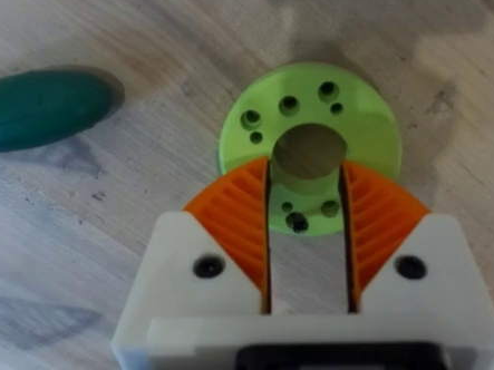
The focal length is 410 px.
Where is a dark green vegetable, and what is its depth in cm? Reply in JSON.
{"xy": [22, 112], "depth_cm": 18.0}
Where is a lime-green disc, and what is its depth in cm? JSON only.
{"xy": [308, 93], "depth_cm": 20.3}
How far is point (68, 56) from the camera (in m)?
0.196
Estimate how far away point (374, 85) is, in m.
0.202
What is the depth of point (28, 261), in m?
0.243
